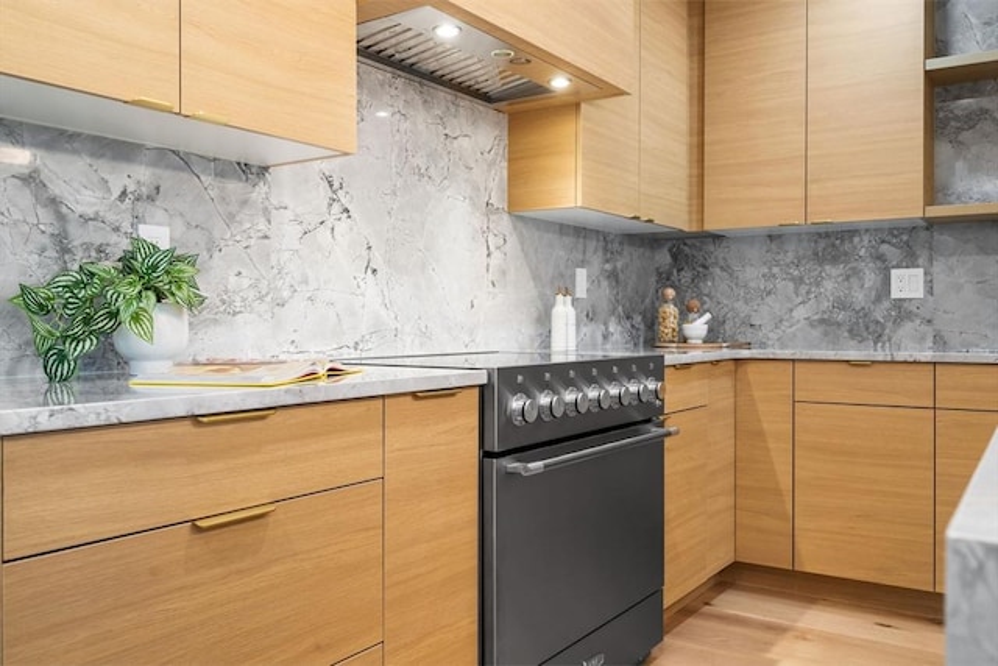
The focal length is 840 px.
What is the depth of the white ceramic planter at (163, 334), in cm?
158.5
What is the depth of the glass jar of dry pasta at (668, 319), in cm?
361.5
